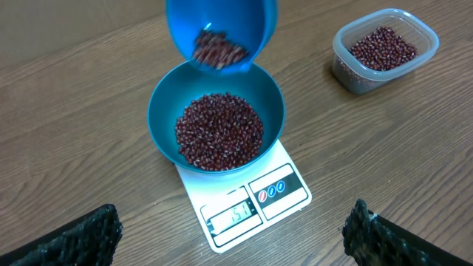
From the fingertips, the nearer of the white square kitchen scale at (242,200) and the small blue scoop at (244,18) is the small blue scoop.
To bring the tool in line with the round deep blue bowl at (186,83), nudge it left.
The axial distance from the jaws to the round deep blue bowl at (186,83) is 27 centimeters.
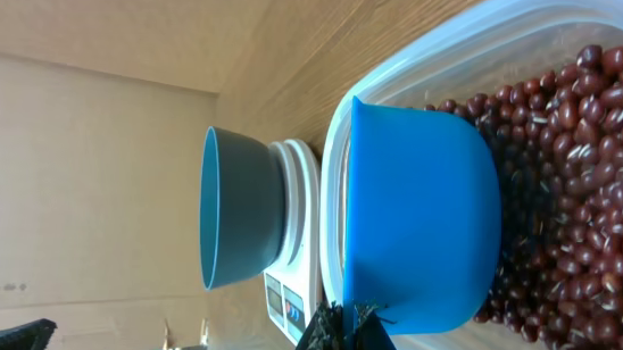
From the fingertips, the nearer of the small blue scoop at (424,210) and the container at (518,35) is the small blue scoop.
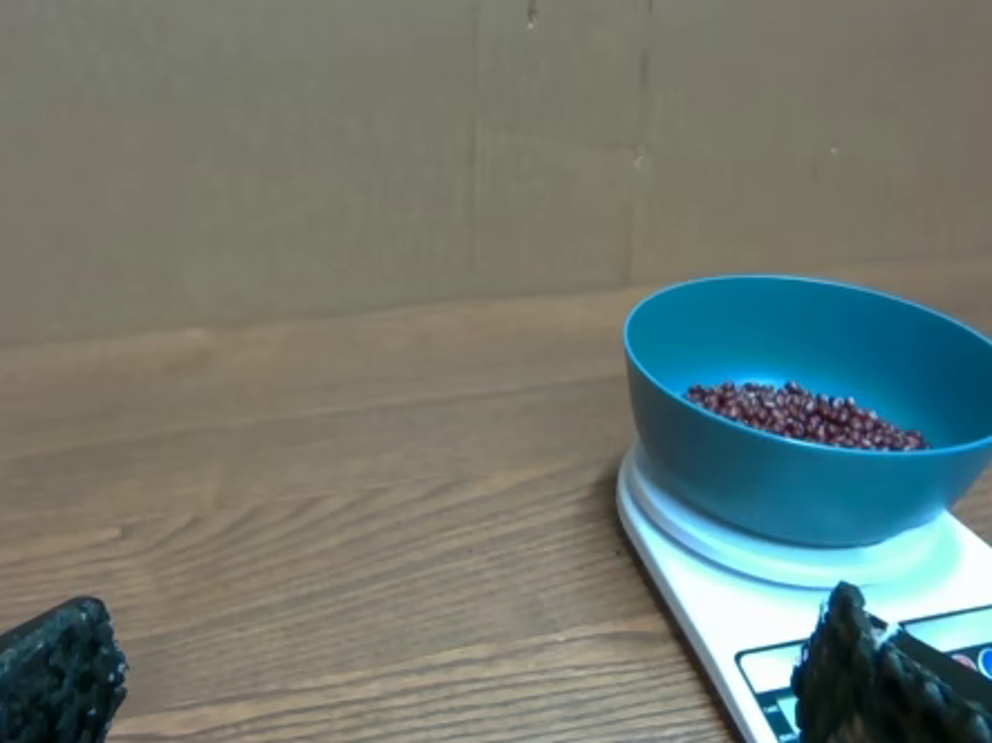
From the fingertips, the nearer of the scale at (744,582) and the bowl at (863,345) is the scale.
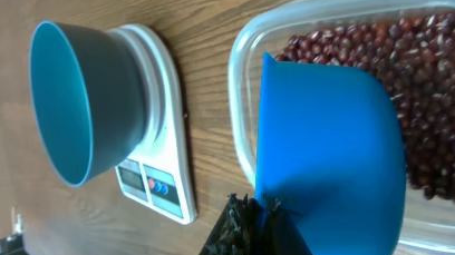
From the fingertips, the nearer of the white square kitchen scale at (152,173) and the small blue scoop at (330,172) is the small blue scoop.
